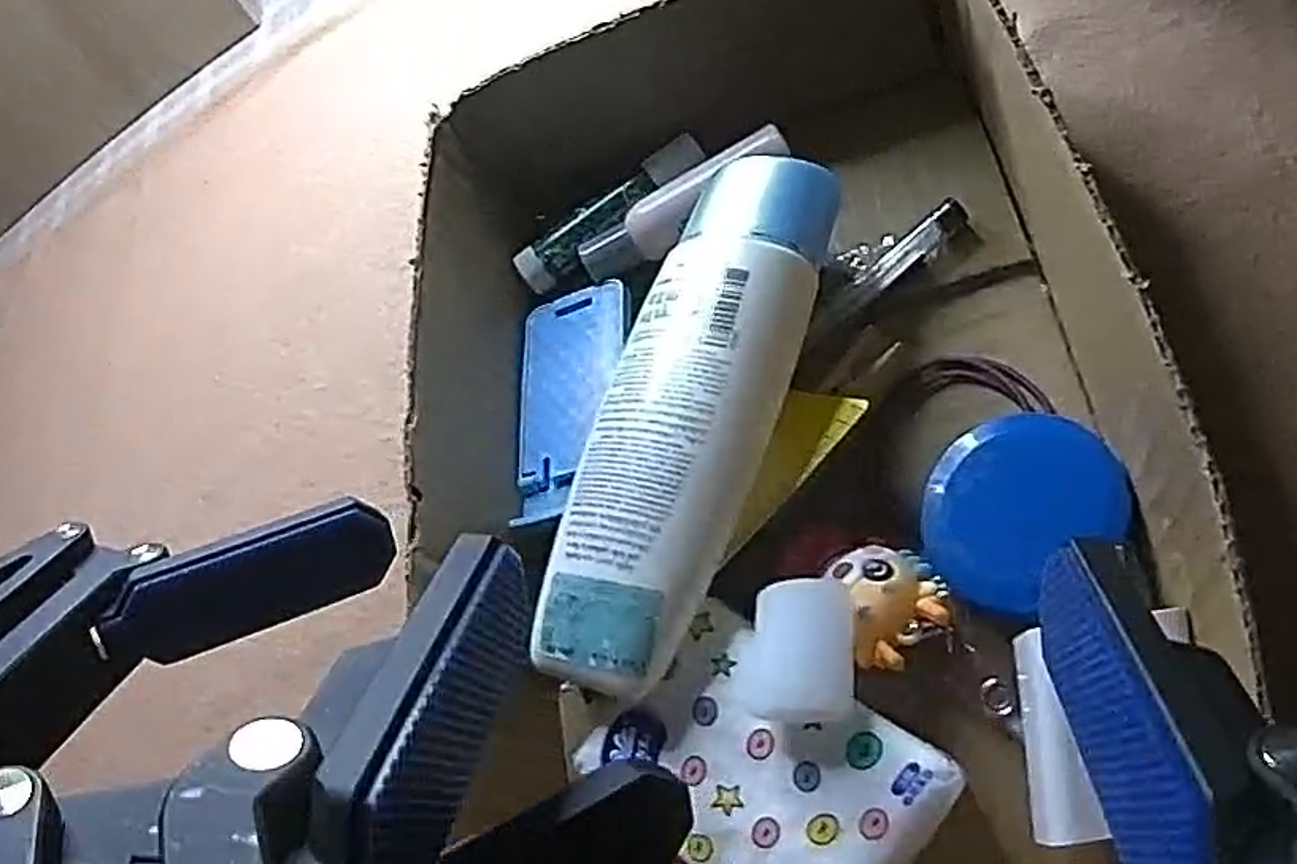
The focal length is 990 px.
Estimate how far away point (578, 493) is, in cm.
22.3
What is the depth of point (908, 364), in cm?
26.1
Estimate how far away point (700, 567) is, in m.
0.207
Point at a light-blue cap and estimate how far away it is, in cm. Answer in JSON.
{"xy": [769, 208], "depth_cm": 25.1}
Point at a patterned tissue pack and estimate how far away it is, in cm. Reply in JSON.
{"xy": [789, 802], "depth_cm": 18.6}
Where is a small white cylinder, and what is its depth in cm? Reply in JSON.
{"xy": [802, 651], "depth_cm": 19.5}
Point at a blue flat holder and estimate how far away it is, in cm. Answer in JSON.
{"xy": [570, 389], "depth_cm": 27.6}
